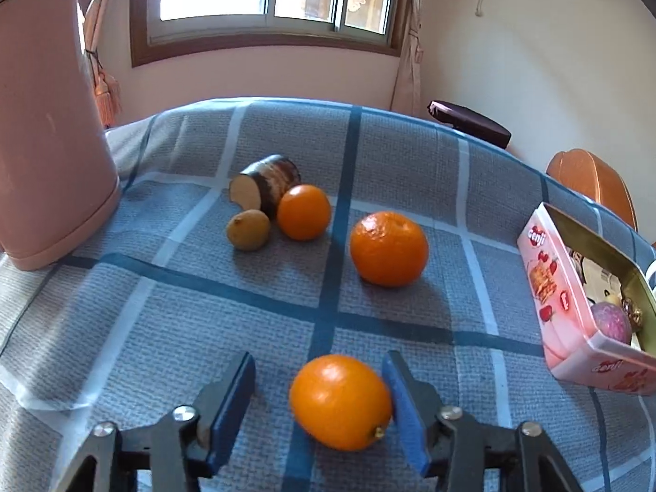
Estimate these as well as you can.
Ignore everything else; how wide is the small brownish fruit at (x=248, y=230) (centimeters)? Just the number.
3
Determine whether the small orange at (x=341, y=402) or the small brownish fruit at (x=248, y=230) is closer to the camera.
small orange
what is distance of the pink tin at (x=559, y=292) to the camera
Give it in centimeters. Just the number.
15
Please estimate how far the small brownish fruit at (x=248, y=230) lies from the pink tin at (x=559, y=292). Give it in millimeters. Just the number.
213
